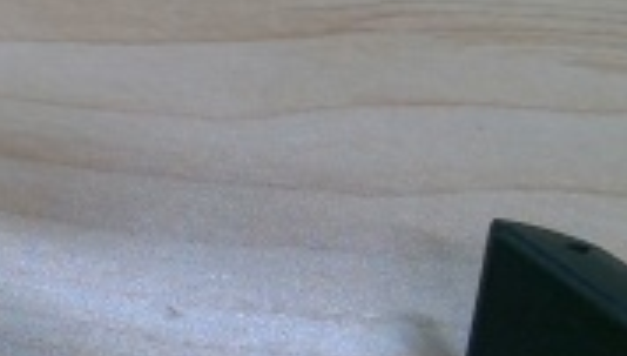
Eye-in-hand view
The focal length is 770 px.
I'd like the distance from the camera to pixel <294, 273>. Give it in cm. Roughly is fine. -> 11 cm
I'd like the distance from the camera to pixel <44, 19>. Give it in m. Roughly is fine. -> 0.13 m
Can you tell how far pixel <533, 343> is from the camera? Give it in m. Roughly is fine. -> 0.08 m
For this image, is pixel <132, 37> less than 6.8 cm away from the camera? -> no
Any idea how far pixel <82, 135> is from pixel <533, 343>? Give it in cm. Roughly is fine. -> 7 cm
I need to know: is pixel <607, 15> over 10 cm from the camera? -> yes
